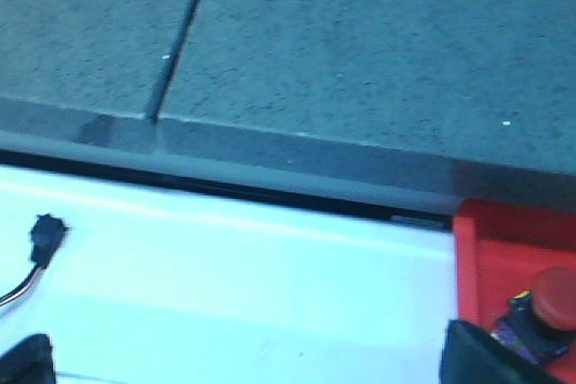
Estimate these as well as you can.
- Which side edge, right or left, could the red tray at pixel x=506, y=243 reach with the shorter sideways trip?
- right
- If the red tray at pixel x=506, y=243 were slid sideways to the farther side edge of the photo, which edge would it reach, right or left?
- left
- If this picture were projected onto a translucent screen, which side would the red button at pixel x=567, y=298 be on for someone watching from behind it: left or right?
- left
